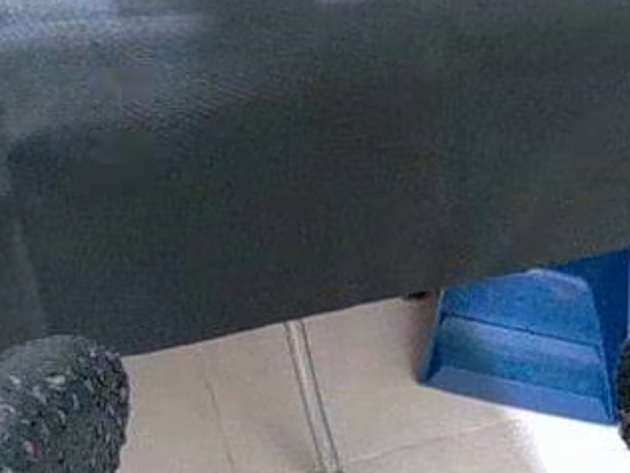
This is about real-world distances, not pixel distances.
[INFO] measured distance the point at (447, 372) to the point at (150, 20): 72.6 centimetres
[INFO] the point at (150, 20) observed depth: 22.3 centimetres
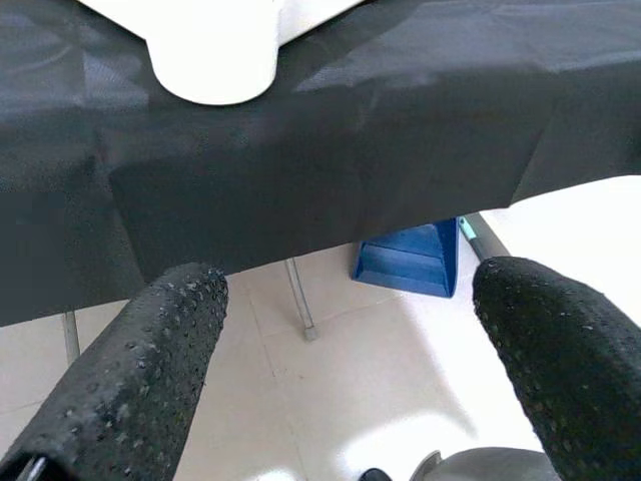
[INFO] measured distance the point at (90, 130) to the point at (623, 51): 35.2 centimetres
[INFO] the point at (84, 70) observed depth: 20.1 centimetres
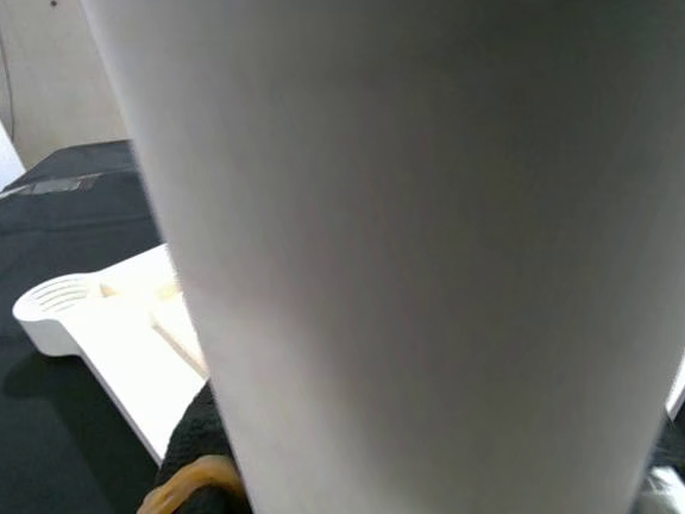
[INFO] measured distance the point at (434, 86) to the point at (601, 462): 5.3 centimetres
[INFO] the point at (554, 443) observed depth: 6.0 centimetres
